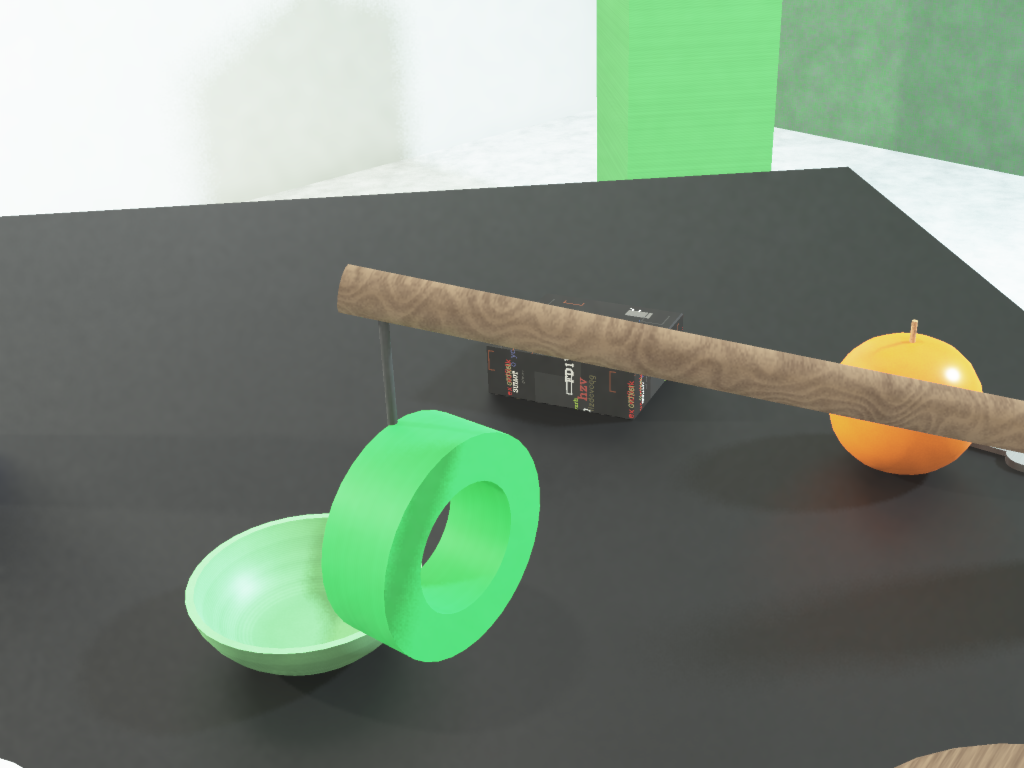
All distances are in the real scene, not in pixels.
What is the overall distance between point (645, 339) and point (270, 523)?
27.0 centimetres

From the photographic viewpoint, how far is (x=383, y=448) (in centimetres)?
25.9

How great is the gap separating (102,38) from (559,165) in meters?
1.236

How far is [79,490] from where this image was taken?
0.554 metres

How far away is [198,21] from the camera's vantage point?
284.3 centimetres

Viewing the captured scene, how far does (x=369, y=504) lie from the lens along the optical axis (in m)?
0.252

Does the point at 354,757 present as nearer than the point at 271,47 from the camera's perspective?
Yes

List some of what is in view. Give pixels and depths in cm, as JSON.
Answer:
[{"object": "bowl", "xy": [273, 601], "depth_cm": 46.4}]

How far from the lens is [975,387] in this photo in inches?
20.29

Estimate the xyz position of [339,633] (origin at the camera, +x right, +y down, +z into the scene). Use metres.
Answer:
(-0.065, 0.095, 0.445)

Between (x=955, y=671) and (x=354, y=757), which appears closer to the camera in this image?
(x=354, y=757)

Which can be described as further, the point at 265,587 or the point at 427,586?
the point at 265,587

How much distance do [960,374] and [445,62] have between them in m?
3.044

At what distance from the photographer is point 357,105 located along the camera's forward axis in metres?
3.228

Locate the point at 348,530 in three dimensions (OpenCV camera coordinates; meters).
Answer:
(-0.035, 0.032, 0.253)

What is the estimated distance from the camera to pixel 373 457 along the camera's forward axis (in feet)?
0.845

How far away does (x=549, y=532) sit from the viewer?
0.509m

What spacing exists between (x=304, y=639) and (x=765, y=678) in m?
0.171
